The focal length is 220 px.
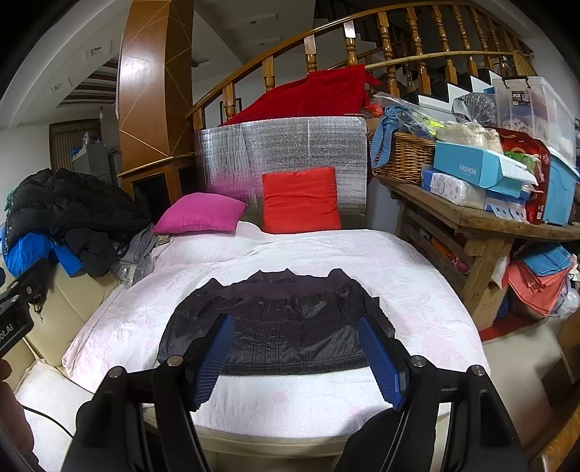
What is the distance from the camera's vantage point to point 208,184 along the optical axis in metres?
1.238

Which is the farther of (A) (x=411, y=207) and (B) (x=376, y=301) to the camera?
(A) (x=411, y=207)

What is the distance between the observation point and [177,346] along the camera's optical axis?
15.59 inches

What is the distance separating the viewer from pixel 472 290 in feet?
2.013

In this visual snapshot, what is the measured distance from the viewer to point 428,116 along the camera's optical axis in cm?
65.5

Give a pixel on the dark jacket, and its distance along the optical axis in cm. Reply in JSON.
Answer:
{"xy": [276, 323], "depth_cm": 44.0}

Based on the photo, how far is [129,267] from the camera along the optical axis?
0.741 meters

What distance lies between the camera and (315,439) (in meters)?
0.301

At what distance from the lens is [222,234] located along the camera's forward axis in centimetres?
91.7

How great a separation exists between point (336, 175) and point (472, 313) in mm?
989

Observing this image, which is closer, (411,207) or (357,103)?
(357,103)

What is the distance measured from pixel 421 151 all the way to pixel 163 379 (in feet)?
3.136

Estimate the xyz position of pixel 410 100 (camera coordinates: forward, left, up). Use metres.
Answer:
(1.036, -0.750, 0.999)

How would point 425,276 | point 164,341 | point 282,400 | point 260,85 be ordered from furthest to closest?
point 260,85, point 425,276, point 164,341, point 282,400

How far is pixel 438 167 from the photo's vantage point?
0.644m

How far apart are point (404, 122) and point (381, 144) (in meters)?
0.137

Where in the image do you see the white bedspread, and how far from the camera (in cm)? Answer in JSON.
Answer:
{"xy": [326, 254], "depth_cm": 83.0}

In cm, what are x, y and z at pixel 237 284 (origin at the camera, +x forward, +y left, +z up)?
(62.2, 16.0, -8.3)

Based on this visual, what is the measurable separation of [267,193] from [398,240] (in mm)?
714
